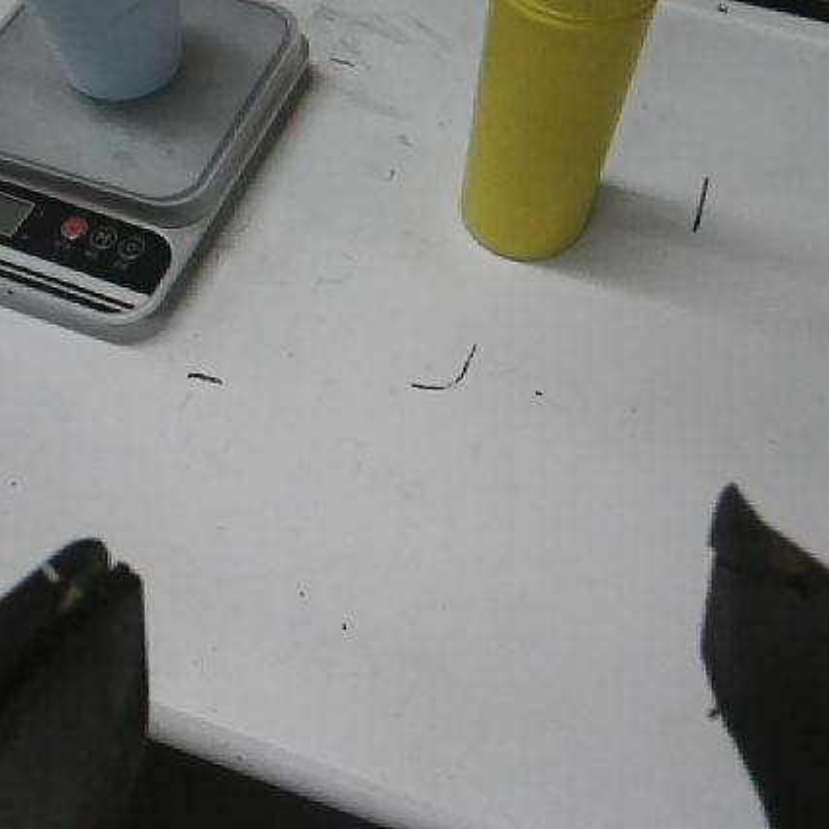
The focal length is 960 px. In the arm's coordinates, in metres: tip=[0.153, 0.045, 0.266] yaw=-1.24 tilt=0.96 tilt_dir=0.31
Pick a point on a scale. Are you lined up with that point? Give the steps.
Scale: at (59, 204)
Going straight down, the gripper lands: below the picture
Error right in the picture ≈ -0.156 m
Error up in the picture ≈ 0.264 m
Picture right, in the arm's axes = (cos(yaw), sin(yaw)) = (cos(-1.24), sin(-1.24)) = (0.325, -0.946)
Picture up, in the arm's axes = (-sin(yaw), cos(yaw)) = (0.946, 0.325)
Move = error right · picture right + error up · picture up = -0.156 · (0.325, -0.946) + 0.264 · (0.946, 0.325) = (0.199, 0.233) m
Goal = tip + move = (0.153, 0.045) + (0.199, 0.233) = (0.352, 0.278) m
Length of the move = √(0.199² + 0.233²) = 0.306 m
Lined up (within 0.02 m)? 0.306 ≥ 0.02, so no
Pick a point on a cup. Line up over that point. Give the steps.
Cup: at (112, 18)
Going straight down, the gripper lands: below the picture
Error right in the picture ≈ -0.121 m
Error up in the picture ≈ 0.304 m
Picture right, in the arm's axes = (cos(yaw), sin(yaw)) = (cos(-1.24), sin(-1.24)) = (0.325, -0.946)
Picture up, in the arm's axes = (-sin(yaw), cos(yaw)) = (0.946, 0.325)
Move = error right · picture right + error up · picture up = -0.121 · (0.325, -0.946) + 0.304 · (0.946, 0.325) = (0.248, 0.213) m
Goal = tip + move = (0.153, 0.045) + (0.248, 0.213) = (0.401, 0.258) m
Length of the move = √(0.248² + 0.213²) = 0.327 m
Lined up already (within 0.02 m)? 0.327 ≥ 0.02, so no
